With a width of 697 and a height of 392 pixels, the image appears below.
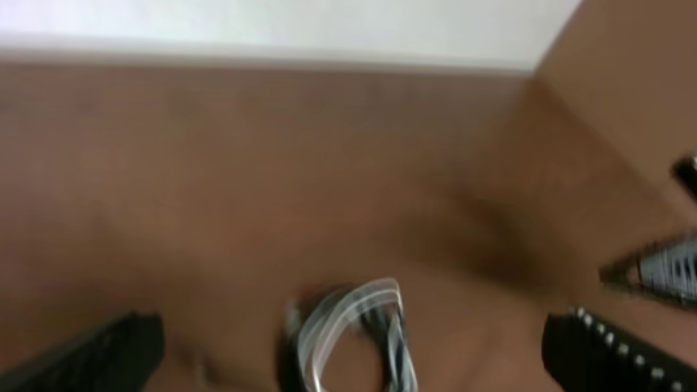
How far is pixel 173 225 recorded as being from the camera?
0.439 metres

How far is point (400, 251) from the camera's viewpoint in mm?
522

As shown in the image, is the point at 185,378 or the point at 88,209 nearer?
the point at 185,378

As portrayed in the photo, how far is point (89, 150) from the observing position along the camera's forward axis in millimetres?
461

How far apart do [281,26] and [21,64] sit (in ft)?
1.148

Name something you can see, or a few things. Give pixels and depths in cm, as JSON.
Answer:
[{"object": "white wall", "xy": [262, 0], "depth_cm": 62.5}]

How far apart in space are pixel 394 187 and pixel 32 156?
0.419m

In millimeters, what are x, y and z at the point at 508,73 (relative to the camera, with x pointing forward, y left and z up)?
(990, -379, 290)

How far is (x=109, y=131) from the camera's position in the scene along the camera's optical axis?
1.596 ft

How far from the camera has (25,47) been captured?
52.4 centimetres

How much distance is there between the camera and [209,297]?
40.5 centimetres

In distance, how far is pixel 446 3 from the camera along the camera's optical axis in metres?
0.783

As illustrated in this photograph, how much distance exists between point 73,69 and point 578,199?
31.32 inches

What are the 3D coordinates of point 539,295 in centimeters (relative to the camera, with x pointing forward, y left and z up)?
(55.4, -25.0, -13.1)

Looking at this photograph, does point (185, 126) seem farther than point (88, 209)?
Yes

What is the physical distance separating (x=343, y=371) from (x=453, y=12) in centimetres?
69.1

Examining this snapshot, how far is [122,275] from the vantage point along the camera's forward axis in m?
0.390

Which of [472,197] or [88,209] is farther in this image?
[472,197]
